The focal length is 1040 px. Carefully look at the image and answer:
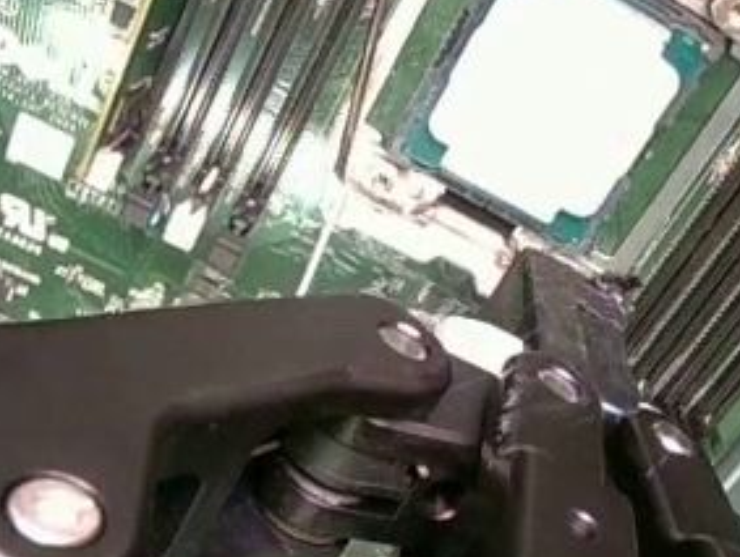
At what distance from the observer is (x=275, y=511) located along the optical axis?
107 mm

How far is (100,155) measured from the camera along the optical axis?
223mm

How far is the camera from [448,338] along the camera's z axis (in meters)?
0.135

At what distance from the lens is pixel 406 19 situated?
22.3 centimetres

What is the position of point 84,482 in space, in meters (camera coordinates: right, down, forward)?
(-0.019, 0.014, 0.072)

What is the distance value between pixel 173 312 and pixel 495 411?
38 mm

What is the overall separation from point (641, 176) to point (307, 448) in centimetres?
14.9

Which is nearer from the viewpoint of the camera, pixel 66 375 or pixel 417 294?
pixel 66 375

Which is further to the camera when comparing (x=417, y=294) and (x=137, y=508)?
(x=417, y=294)

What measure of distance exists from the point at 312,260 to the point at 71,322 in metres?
0.163

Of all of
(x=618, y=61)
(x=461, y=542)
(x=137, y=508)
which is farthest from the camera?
(x=618, y=61)

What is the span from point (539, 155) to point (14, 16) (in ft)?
0.381

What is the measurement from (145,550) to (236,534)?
0.033m

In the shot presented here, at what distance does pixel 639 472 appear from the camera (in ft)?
0.387

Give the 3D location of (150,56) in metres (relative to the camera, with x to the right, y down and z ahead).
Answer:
(-0.043, -0.044, 0.216)

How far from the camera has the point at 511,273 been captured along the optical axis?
0.162 metres

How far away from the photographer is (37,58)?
238mm

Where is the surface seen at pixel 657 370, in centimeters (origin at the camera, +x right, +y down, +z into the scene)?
(7.1, 2.2, 24.9)

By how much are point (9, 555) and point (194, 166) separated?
0.588 feet

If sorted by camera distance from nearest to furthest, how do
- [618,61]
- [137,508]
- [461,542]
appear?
[137,508], [461,542], [618,61]

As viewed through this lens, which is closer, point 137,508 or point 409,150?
point 137,508

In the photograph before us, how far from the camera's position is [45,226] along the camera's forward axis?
0.842 feet

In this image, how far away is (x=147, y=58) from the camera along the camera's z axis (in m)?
0.215
